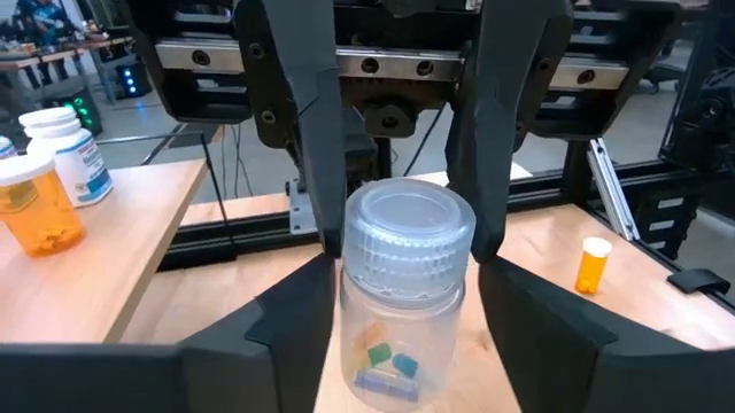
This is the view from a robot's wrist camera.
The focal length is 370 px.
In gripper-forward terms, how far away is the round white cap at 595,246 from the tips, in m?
0.258 metres
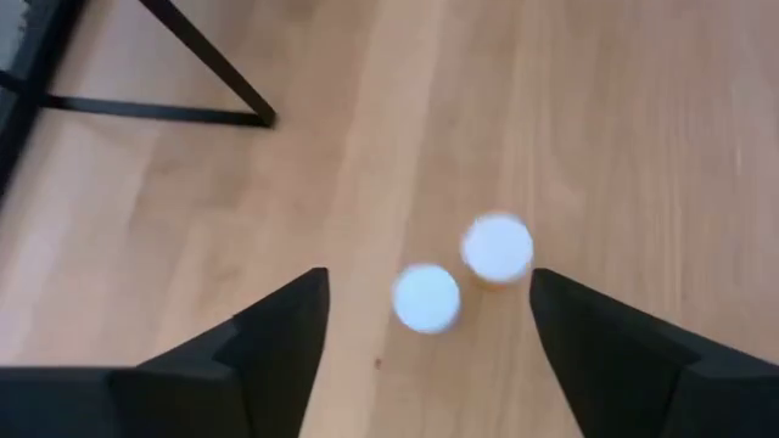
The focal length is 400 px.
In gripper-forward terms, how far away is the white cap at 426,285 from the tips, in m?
0.038 metres
